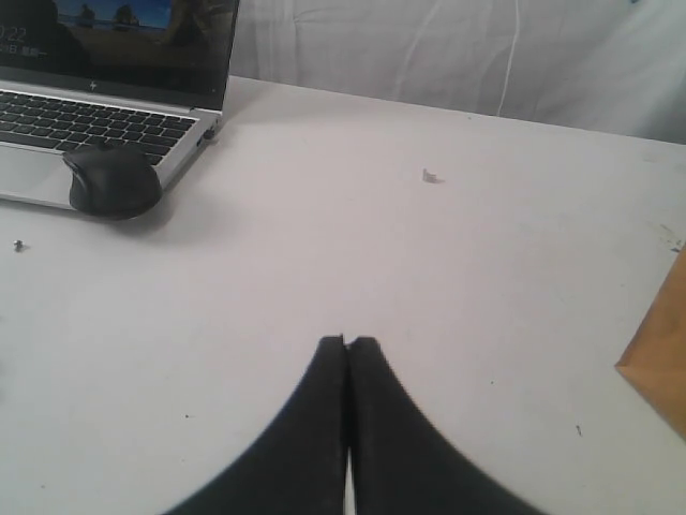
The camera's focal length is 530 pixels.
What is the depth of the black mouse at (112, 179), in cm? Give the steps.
Physical span ~ 5.9 cm
Endpoints: (107, 146), (119, 219)
Span in the image = sqrt((119 - 107)**2 + (219 - 146)**2) = 74 px
Distance = focal length * physical span / span in the image = 530 * 5.9 / 74 = 42.3 cm
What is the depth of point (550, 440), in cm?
30.3
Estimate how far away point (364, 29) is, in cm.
71.2
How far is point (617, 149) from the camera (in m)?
0.656
